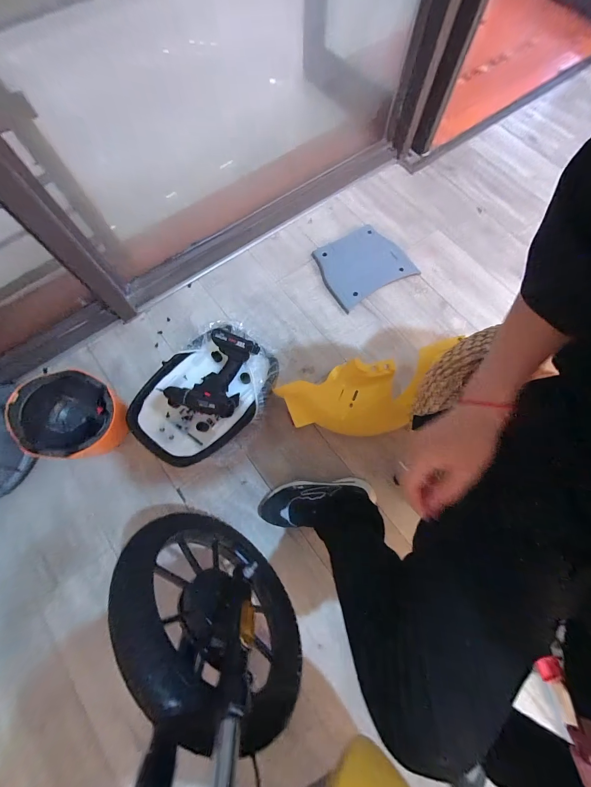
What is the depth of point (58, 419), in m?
0.691
